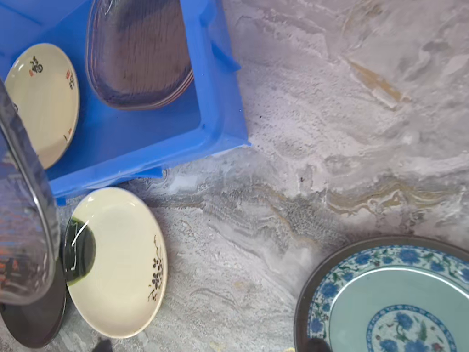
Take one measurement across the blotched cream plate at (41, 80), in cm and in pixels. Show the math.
Real size ≈ 13.5 cm
Opposite edges: (26, 50), (69, 143)
Size in pixels = √((69 − 26)² + (143 − 50)²) = 102 px
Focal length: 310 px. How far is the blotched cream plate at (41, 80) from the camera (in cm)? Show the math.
Depth = focal length × real size ÷ size in pixels = 310 × 13.5 ÷ 102 = 41.0 cm
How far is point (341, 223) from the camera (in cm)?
24.6
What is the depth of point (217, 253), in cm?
29.8
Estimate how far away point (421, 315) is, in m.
0.218
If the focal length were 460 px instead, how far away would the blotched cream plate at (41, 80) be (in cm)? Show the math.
Depth = focal length × real size ÷ size in pixels = 460 × 13.5 ÷ 102 = 60.9 cm
